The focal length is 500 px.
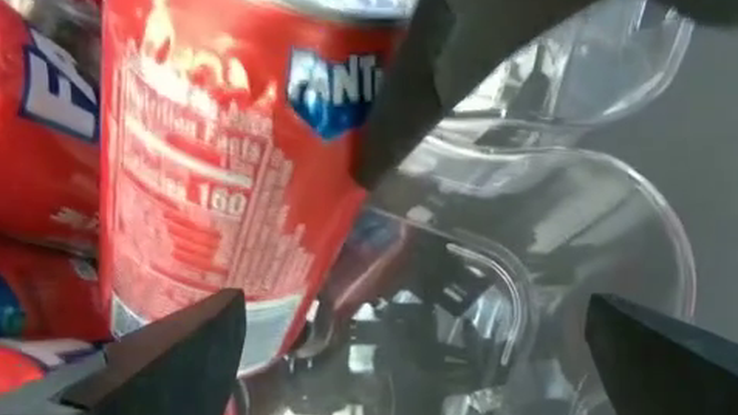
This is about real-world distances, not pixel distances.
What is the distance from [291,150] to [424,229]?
131mm

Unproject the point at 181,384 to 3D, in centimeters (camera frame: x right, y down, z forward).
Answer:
(-2.9, 2.8, 7.7)

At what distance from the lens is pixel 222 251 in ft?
0.373

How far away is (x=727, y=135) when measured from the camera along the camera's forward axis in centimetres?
22.7

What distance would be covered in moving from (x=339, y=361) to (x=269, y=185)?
5.06 inches

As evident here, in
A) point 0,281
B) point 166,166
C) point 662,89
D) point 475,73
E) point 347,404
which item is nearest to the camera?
point 475,73

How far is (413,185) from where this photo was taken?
0.228 metres

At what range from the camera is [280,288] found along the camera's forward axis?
0.420 ft

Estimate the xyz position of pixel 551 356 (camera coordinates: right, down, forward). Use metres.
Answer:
(0.078, 0.064, 0.209)

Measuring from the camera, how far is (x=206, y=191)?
0.340ft

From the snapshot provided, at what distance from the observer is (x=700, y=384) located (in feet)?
0.240

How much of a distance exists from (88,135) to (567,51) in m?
0.206

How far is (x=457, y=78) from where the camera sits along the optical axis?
83mm

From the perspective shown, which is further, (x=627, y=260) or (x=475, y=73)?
(x=627, y=260)

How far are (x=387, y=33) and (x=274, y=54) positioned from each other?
0.071 ft

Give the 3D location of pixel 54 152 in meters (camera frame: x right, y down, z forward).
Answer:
(-0.086, -0.015, 0.138)

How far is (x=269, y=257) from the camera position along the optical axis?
0.119 m

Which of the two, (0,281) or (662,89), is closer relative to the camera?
(0,281)

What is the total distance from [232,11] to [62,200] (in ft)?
0.317

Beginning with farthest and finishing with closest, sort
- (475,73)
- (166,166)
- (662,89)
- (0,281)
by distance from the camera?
(662,89), (0,281), (166,166), (475,73)

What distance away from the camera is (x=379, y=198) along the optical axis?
227mm

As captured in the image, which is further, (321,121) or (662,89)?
(662,89)

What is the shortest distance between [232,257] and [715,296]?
0.674 feet
